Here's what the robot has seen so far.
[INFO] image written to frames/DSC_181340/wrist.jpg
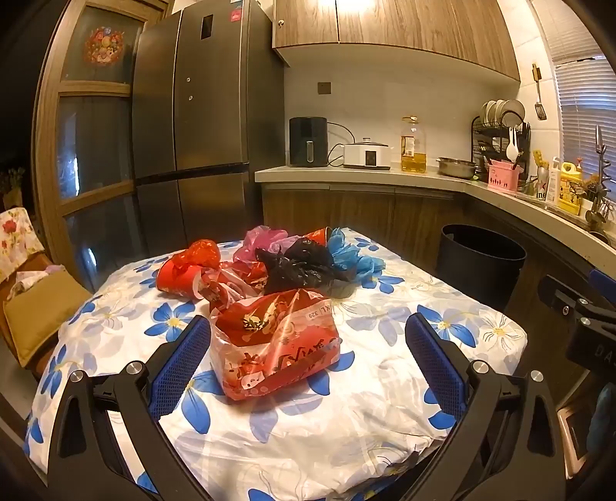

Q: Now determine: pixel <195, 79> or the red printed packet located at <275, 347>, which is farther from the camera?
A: pixel <195, 79>
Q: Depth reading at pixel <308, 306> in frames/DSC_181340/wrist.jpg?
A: 249 mm
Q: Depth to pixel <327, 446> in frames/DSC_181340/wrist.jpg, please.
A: 159 mm
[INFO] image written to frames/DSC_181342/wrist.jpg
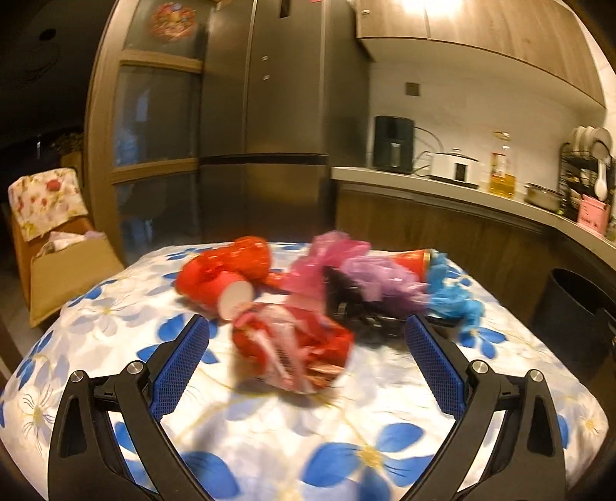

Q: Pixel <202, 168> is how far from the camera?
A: 1132 mm
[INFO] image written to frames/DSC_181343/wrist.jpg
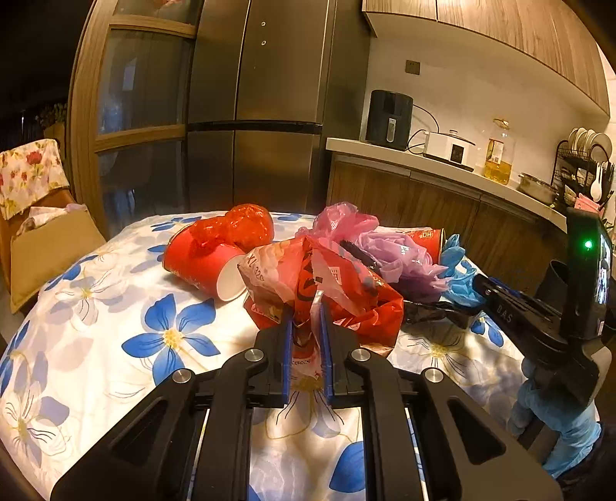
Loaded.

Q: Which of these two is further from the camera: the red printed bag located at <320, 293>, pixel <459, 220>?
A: pixel <459, 220>
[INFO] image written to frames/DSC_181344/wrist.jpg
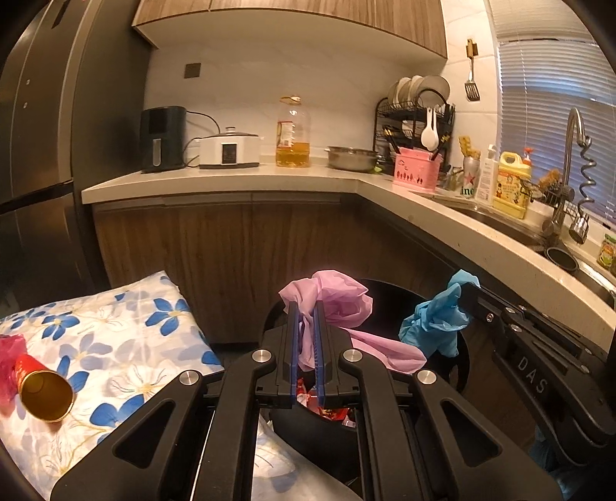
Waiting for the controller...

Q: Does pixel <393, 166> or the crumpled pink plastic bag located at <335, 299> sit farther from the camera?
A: pixel <393, 166>
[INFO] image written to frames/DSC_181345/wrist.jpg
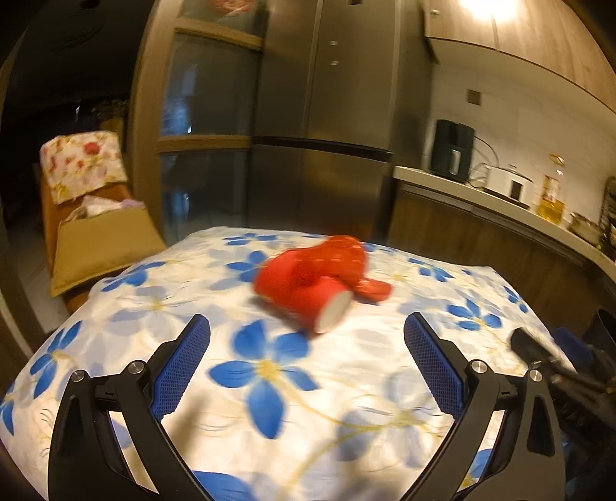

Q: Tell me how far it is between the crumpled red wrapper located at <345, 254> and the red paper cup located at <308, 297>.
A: 68 mm
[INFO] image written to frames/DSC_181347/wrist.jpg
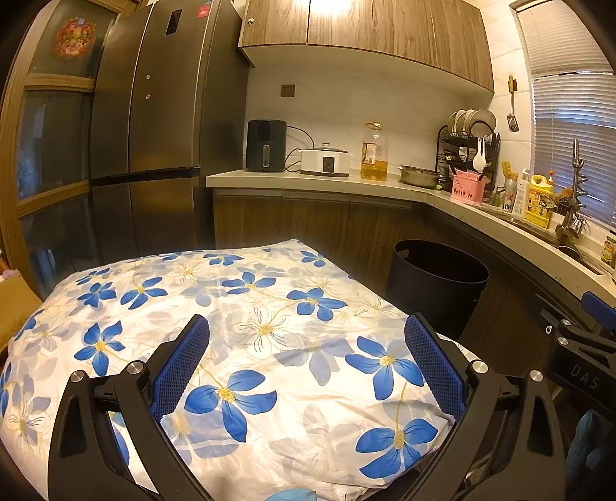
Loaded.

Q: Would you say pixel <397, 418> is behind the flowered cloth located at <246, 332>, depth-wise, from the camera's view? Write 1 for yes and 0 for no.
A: 0
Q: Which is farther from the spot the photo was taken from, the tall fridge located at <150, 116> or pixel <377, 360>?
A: the tall fridge located at <150, 116>
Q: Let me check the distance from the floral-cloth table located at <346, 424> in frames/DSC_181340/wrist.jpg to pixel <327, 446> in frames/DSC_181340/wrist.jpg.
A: 32 mm
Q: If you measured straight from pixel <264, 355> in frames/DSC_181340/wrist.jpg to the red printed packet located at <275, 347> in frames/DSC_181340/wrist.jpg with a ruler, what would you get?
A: 14 mm
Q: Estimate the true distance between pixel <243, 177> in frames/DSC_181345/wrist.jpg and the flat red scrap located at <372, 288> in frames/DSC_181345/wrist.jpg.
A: 1170 mm
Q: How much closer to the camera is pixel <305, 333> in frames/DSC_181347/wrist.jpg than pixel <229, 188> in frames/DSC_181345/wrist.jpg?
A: 901 mm
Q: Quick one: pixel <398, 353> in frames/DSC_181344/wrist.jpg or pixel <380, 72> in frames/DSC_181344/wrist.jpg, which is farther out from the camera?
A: pixel <380, 72> in frames/DSC_181344/wrist.jpg
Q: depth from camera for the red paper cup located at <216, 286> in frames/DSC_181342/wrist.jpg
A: 246 mm
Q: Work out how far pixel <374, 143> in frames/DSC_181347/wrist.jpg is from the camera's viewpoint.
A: 1198 mm
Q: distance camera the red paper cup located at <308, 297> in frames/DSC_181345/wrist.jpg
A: 217 mm
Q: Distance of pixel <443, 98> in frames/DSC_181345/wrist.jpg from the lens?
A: 1025 mm
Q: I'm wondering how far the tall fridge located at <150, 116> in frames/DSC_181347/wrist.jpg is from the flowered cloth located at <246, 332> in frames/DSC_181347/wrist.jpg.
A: 988 mm
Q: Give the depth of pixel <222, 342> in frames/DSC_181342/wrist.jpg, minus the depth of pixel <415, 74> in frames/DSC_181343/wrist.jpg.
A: -770 mm
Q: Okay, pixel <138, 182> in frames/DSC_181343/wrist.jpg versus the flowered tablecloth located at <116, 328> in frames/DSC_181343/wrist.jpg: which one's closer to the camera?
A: the flowered tablecloth located at <116, 328> in frames/DSC_181343/wrist.jpg
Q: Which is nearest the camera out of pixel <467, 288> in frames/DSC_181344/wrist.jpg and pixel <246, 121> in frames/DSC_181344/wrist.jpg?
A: pixel <467, 288> in frames/DSC_181344/wrist.jpg
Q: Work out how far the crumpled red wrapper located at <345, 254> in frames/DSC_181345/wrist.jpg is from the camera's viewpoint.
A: 256 mm
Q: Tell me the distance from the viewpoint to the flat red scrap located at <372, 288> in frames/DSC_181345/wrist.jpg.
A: 290 mm
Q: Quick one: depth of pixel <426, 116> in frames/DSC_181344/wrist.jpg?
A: 828 mm
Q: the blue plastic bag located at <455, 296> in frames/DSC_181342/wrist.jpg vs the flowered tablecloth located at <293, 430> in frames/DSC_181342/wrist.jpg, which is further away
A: the blue plastic bag
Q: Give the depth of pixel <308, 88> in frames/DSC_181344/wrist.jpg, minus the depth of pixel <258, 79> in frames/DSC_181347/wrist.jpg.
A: -176 mm
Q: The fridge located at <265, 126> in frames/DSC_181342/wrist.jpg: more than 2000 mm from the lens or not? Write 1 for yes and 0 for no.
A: 0
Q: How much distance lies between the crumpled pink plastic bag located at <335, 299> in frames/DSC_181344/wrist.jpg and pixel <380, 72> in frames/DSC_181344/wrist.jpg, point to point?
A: 1523 mm
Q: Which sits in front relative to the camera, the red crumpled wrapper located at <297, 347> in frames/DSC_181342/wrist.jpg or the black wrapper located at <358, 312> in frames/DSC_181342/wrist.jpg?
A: the red crumpled wrapper
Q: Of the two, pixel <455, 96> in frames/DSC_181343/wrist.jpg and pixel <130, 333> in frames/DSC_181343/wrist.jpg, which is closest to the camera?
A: pixel <130, 333> in frames/DSC_181343/wrist.jpg
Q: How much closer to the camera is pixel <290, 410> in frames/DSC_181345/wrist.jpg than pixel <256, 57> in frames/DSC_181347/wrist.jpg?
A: 901 mm
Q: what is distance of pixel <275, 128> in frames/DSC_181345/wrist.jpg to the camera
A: 998 mm
